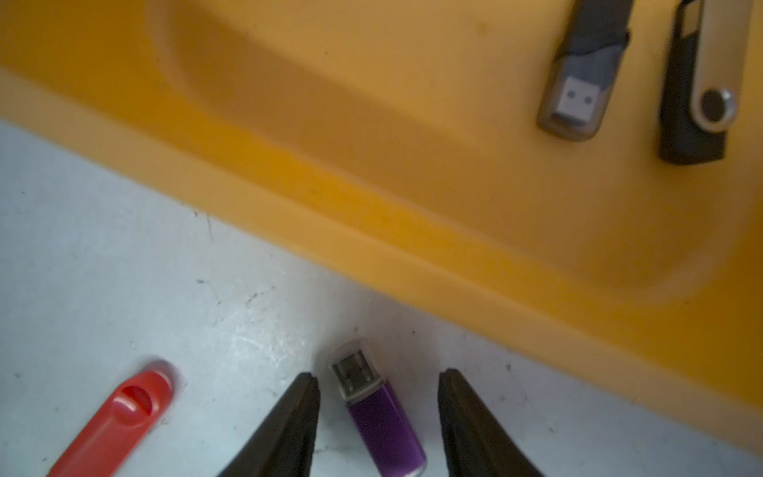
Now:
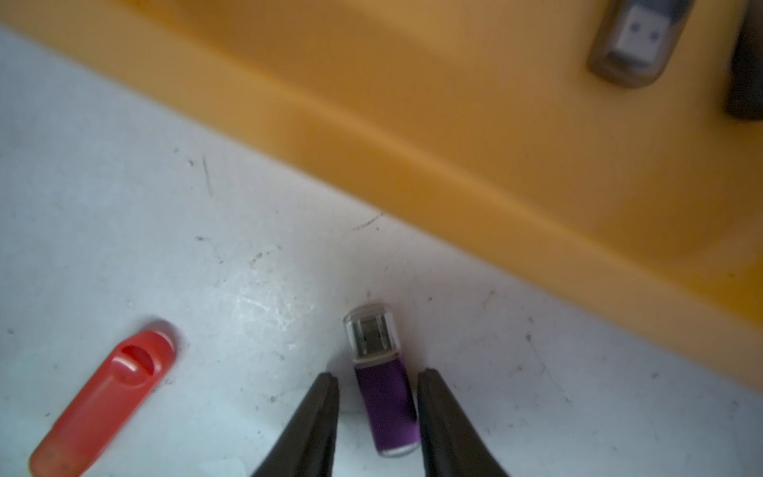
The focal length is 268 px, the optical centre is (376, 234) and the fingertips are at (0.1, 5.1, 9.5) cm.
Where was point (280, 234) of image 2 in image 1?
[274, 275]
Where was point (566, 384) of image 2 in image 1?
[548, 413]
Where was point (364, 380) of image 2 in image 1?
[356, 413]
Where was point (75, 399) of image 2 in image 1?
[74, 441]
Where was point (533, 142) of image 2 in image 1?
[496, 187]
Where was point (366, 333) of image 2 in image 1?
[348, 371]
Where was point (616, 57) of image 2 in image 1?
[559, 117]
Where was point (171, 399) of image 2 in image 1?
[166, 439]
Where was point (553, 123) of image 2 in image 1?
[512, 171]
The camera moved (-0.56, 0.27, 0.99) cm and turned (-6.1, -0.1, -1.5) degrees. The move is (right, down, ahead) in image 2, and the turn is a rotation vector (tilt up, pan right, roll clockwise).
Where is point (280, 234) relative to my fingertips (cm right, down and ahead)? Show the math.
Match in image 1: (274, 275)
Lens distortion: small, but non-square pixels can throw off triangulation
Depth by eye: about 9.0 cm
Right of the camera = (x - centre x) * depth / focal length = (280 - 376) * 9.0 / 268 = -3.2 cm
Down from the camera = (y - centre y) * depth / focal length = (234 - 234) * 9.0 / 268 = 0.0 cm
From the fingertips = (right, down, depth) - fingertips = (-3.2, 0.0, 9.0) - (0.1, 5.1, 9.5) = (-3.3, -5.1, -0.5) cm
Between the fingers? no
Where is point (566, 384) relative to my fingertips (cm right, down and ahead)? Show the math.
Match in image 1: (548, 413)
Lens distortion: small
With the camera's turn undone = (548, 413) rotated by (6.1, 0.1, 1.5) degrees = (534, 379)
Parallax in x = 534 - 566 = -32 px
Pixels from centre = 534 - 376 = 158 px
Depth = (focal length * move right - pixels from centre * move ahead) / parallax = (268 * (-0.56) - 158 * 0.99) / (-32) = (-150.08 - 156.42) / (-32) = -306.5 / (-32) = 9.6 cm
Right of the camera: about 6.8 cm
Down from the camera: about 5.0 cm
From the fingertips = (right, down, depth) - fingertips = (6.8, 5.0, 9.6) - (0.1, 5.1, 9.5) = (6.7, -0.1, 0.1) cm
Between the fingers? no
